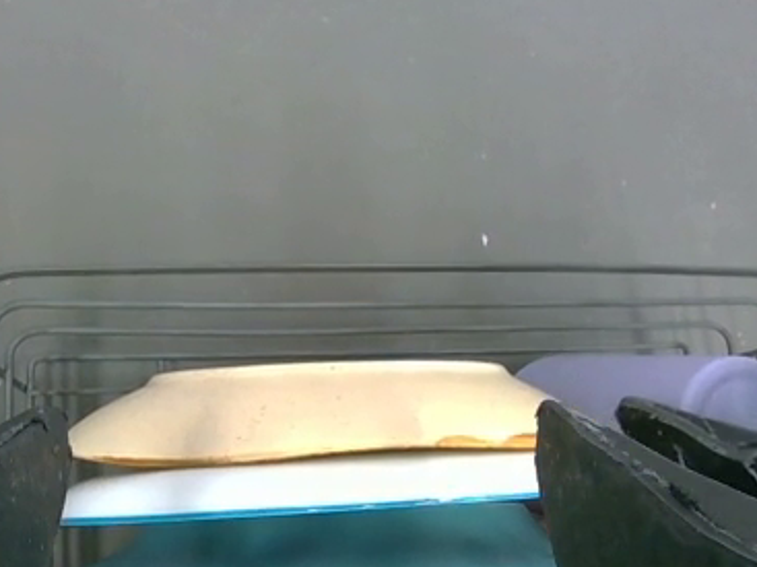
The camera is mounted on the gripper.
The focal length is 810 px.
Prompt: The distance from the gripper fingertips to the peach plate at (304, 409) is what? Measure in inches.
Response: 3.2 in.

